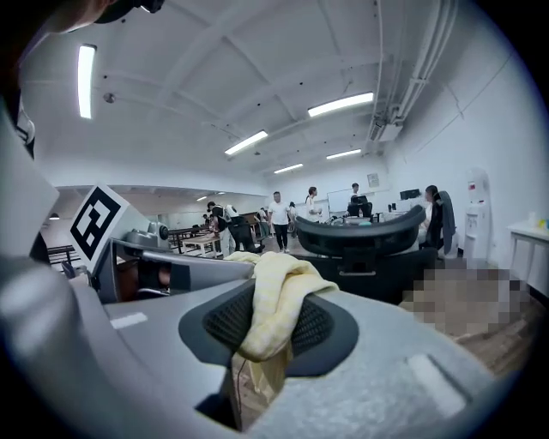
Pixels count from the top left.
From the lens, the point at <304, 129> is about 3.35 metres away.
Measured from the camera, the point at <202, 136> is 3.10 metres away.
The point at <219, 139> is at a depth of 3.37 metres.
